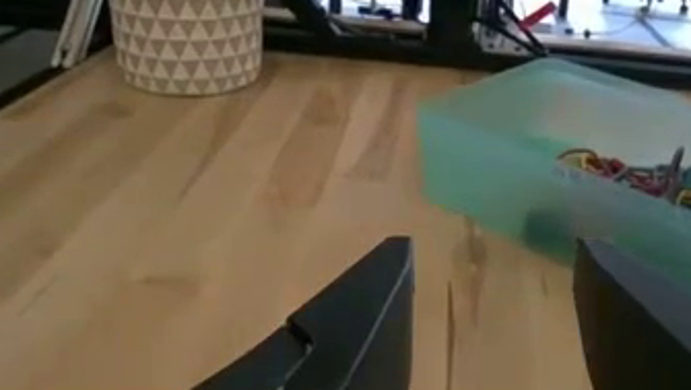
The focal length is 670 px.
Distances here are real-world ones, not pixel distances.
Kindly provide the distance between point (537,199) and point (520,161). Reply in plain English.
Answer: approx 2.5 centimetres
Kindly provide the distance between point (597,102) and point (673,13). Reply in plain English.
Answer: approx 453.0 centimetres
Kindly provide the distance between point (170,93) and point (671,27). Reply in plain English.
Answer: approx 419.5 centimetres
